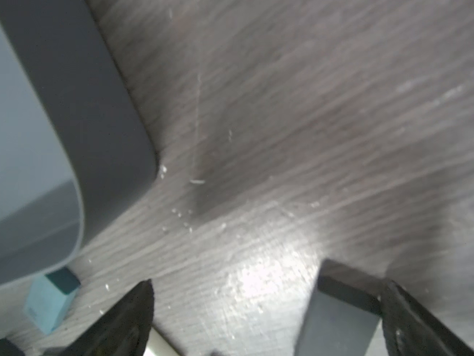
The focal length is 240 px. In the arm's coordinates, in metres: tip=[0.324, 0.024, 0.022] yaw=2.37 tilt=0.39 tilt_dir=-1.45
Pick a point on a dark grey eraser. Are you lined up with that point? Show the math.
Dark grey eraser: at (340, 315)
Going straight down, the gripper lands at: (282, 269)
Error right in the picture ≈ 0.025 m
Error up in the picture ≈ -0.012 m
Picture right, in the arm's axes = (cos(yaw), sin(yaw)) = (cos(2.37), sin(2.37)) = (-0.717, 0.697)
Picture up, in the arm's axes = (-sin(yaw), cos(yaw)) = (-0.697, -0.717)
Move = error right · picture right + error up · picture up = 0.025 · (-0.717, 0.697) + (-0.012) · (-0.697, -0.717) = (-0.010, 0.026) m
Goal = tip + move = (0.324, 0.024) + (-0.010, 0.026) = (0.314, 0.050) m
Distance to move = √((-0.010)² + 0.026²) = 0.028 m
Lined up (within 0.02 m)? 0.028 ≥ 0.02, so no
